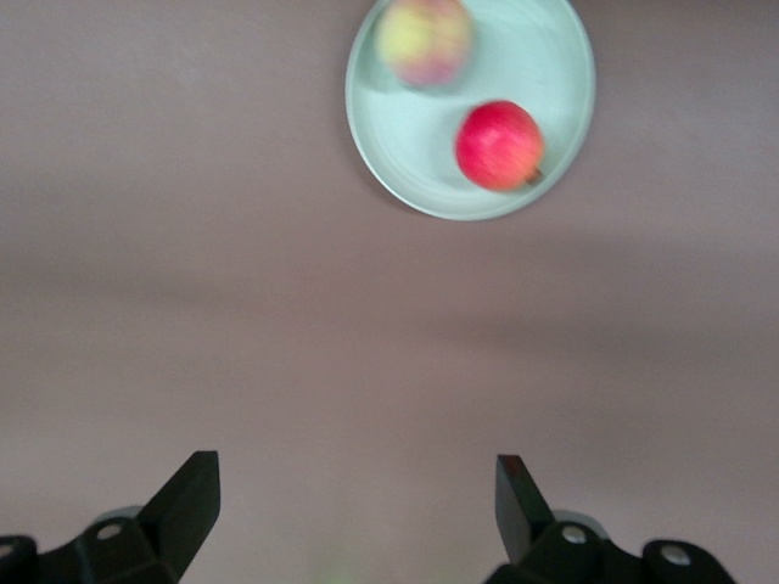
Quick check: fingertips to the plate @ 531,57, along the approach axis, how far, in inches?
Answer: 12.1 inches
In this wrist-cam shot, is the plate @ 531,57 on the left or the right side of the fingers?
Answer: Right
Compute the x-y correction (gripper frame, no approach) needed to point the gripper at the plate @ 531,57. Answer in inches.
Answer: 5.7 inches right, then 9.8 inches up
